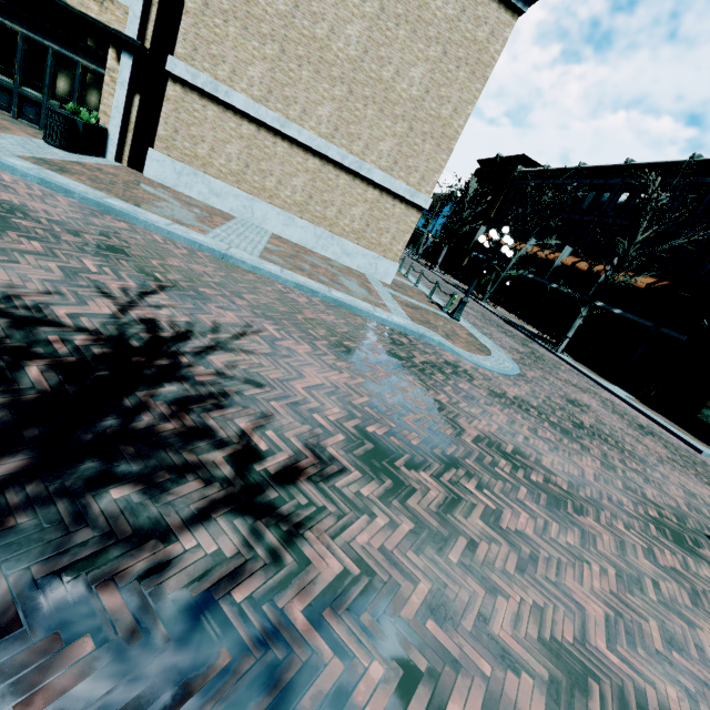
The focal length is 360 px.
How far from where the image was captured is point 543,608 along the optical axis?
2875mm

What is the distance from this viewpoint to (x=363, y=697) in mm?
1808

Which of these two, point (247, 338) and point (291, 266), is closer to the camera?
point (247, 338)

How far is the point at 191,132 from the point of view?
11.5 metres

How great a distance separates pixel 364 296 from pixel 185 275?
17.2ft

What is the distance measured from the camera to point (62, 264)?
14.3ft

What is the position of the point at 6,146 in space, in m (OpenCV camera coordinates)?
(-7.24, -4.31, 7.36)

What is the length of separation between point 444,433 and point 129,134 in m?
13.5

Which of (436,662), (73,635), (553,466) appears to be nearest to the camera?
(73,635)

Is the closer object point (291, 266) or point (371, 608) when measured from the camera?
point (371, 608)

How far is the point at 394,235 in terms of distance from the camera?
1375cm

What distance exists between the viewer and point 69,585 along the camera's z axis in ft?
5.55

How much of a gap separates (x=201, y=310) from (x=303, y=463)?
2.95 metres

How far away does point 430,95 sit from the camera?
11.9 metres

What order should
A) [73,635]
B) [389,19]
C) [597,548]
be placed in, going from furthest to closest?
[389,19] → [597,548] → [73,635]

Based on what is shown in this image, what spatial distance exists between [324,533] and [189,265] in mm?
5470

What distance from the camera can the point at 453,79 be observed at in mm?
11820

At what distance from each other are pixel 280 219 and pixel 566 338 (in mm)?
15826

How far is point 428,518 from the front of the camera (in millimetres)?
3217

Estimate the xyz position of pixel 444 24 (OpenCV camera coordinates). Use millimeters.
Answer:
(2810, -10386, 11172)

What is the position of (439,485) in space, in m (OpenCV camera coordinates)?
(0.90, 1.38, 3.76)

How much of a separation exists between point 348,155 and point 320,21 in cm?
364

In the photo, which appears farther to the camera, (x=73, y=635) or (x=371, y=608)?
(x=371, y=608)
